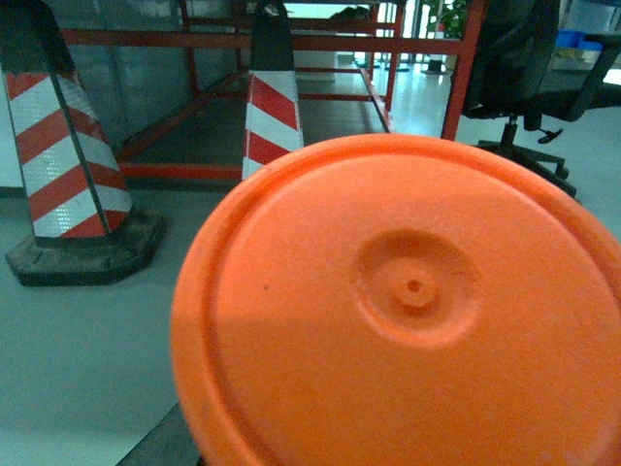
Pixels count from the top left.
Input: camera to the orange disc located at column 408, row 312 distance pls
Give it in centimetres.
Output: 7.4
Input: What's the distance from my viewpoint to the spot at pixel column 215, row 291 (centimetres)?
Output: 7.9
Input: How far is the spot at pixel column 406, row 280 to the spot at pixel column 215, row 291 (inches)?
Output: 1.5
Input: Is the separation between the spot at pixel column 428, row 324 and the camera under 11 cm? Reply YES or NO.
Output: YES
